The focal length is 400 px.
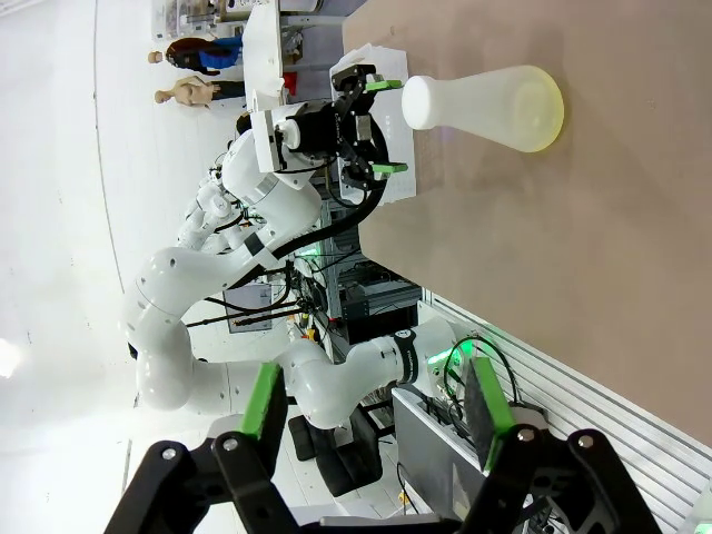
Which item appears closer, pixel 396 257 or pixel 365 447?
pixel 396 257

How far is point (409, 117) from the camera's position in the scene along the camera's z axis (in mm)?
369

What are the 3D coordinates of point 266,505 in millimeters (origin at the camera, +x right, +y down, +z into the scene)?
(-22, 55, 84)

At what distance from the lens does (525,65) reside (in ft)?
1.350

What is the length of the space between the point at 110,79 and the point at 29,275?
7.996 feet

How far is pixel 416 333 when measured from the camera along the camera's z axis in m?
0.910

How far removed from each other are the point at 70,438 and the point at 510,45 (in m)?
5.034

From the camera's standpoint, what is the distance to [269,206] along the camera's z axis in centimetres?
61.2

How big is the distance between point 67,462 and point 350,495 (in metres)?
3.208

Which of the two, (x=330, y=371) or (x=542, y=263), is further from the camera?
(x=330, y=371)

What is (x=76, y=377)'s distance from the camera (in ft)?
13.207

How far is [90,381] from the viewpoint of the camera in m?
4.273

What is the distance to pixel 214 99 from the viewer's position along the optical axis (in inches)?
152.20

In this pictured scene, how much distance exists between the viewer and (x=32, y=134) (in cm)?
329.4

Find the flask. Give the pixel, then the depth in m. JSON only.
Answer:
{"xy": [485, 105], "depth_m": 0.347}

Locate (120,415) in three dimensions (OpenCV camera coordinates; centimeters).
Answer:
(-275.6, 162.7, 394.1)

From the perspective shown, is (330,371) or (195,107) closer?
(330,371)

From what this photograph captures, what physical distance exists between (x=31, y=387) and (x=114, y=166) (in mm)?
2987
